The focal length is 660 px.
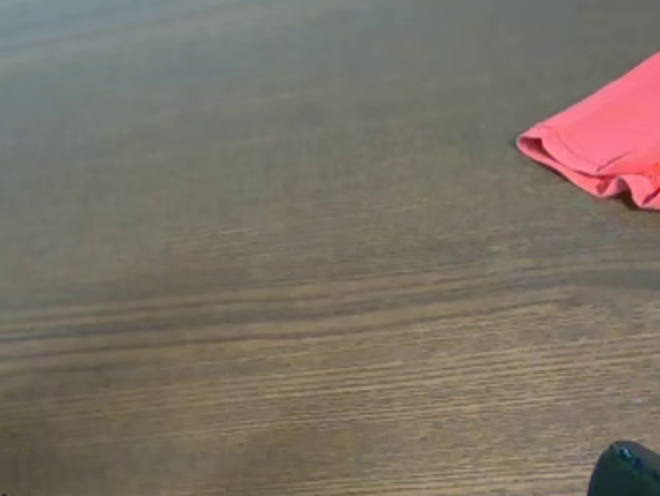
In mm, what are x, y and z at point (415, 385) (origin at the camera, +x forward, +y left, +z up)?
(254, -32, -52)

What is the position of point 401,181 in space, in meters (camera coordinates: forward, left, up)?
(0.331, -0.035, 0.033)

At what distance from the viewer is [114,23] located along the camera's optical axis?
50.0cm

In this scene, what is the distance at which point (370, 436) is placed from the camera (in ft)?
0.794

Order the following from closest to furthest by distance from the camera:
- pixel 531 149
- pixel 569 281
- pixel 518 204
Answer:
pixel 569 281
pixel 518 204
pixel 531 149

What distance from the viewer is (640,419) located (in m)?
0.233

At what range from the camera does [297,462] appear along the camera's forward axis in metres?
0.239

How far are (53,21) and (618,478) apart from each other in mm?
548

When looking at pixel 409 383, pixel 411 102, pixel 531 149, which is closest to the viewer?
pixel 409 383

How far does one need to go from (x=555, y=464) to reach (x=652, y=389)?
4.6cm

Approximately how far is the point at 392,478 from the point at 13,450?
0.151 meters

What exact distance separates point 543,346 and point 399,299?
0.195 feet

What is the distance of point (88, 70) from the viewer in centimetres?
45.6

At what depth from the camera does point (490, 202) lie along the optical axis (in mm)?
313

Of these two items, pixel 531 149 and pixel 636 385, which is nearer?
pixel 636 385

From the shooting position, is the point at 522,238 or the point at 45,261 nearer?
the point at 522,238

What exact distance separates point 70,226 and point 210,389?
0.139m

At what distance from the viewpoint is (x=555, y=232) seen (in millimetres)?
295

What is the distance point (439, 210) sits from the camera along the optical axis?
1.031ft

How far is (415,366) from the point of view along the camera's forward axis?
0.849 ft

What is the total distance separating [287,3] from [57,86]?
175 mm

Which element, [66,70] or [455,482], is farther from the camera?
[66,70]

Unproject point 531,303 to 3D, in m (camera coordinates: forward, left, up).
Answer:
(0.272, -0.080, -0.022)
